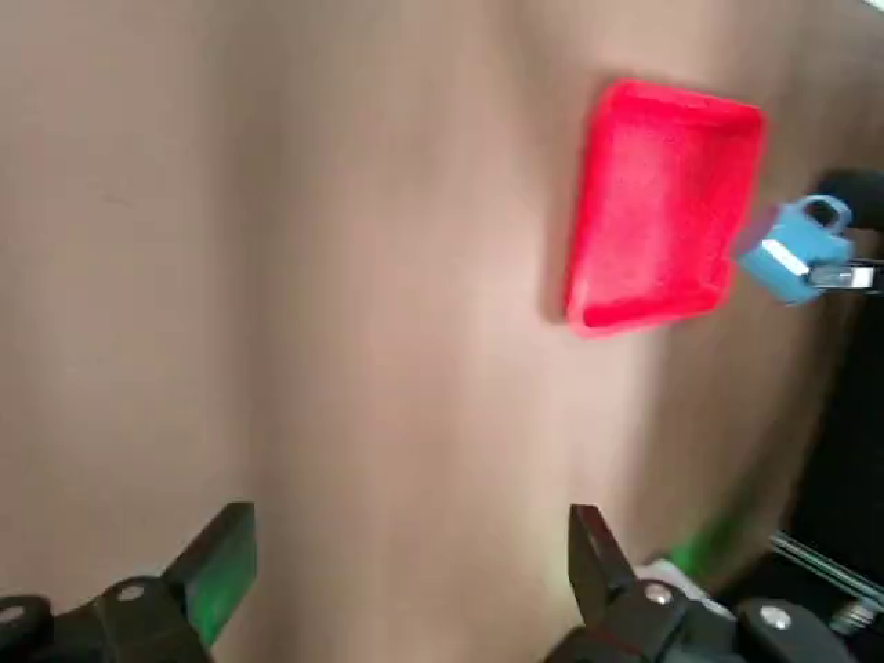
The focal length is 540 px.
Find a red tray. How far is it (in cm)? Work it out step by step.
Location: (673, 155)
Edge pixels: (645, 324), (684, 91)
Size in the image = √((684 − 645)² + (324 − 91)²) = 236 px
Actual size ≈ 26.3 cm
Distance from the camera = focal length × actual size ÷ size in the image = 540 × 26.3 ÷ 236 = 60.2 cm
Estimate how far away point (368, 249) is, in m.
0.434
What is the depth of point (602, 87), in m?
0.534
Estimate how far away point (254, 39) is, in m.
0.340
